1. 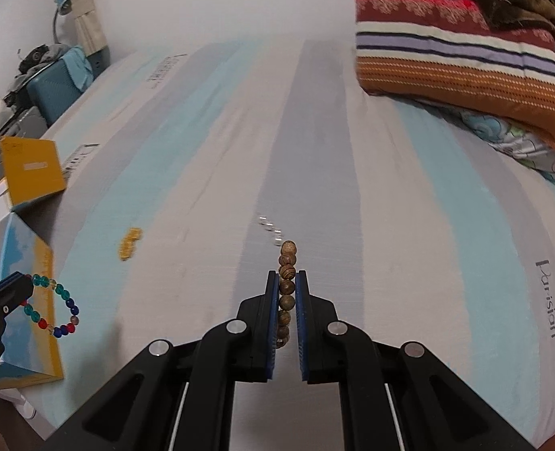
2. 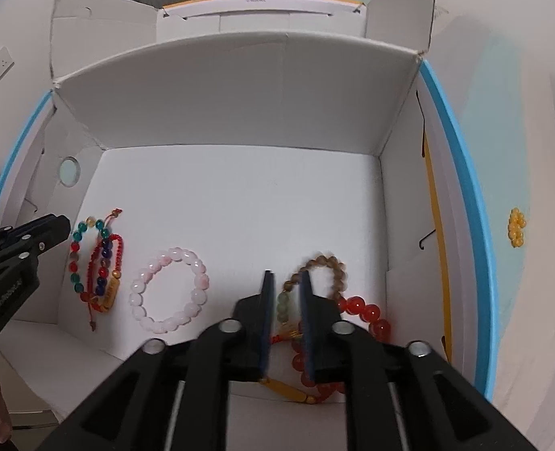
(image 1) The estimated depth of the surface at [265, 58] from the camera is 718 millimeters.
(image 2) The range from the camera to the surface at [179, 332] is 173 millimeters.
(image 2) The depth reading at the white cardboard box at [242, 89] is 171 millimeters.
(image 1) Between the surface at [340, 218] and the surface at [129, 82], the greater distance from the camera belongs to the surface at [129, 82].
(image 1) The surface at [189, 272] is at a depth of 290 millimeters.
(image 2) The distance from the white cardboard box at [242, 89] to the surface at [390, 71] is 111 millimeters.
